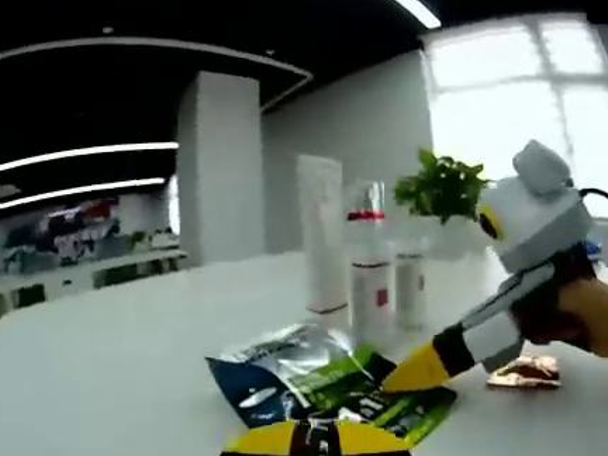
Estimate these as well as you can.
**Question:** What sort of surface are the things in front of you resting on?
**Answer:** A white tabletop

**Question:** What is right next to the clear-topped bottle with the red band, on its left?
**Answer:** A tall white tube stands next to the bottle, on its left.

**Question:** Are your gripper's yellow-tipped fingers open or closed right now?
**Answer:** The gripper is open, with its yellow fingertips apart.

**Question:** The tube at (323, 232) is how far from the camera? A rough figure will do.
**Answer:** approximately 29 cm

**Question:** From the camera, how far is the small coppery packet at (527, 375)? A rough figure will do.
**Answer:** approximately 16 cm

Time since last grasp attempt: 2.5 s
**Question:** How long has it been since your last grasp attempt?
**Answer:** It has been 2.5 seconds since my last grasp attempt.

